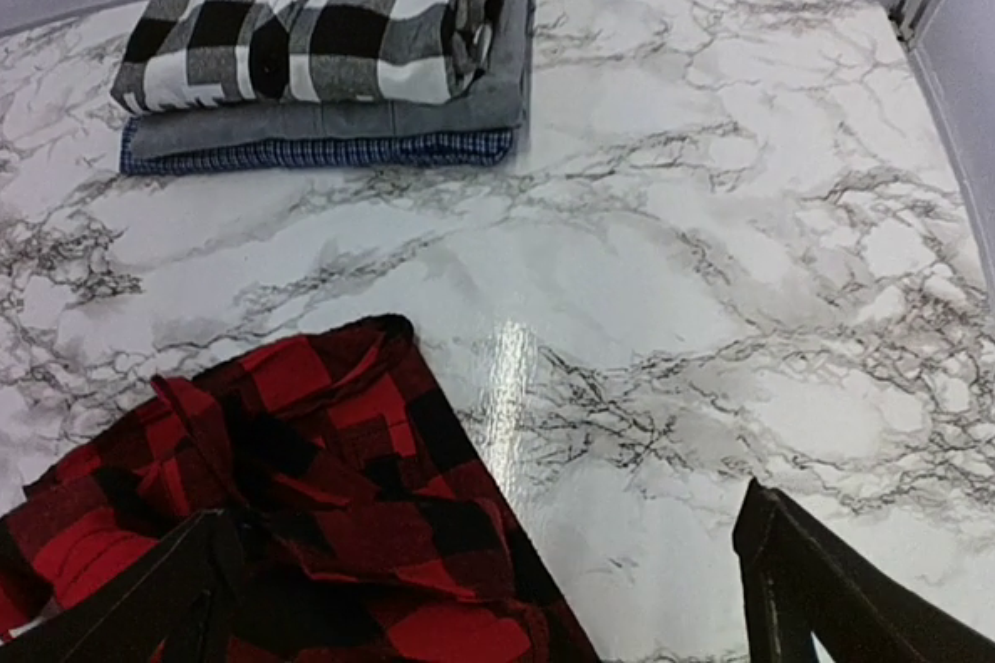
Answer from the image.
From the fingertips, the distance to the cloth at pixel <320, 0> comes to 12 in.
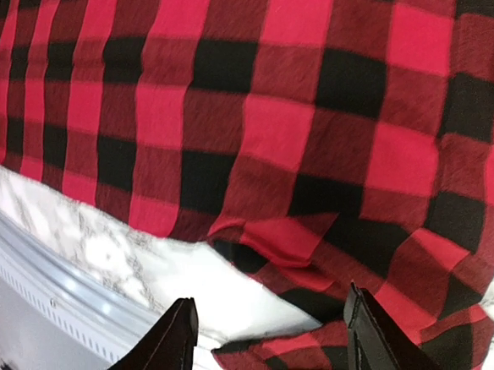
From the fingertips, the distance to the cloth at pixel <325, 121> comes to 4 in.
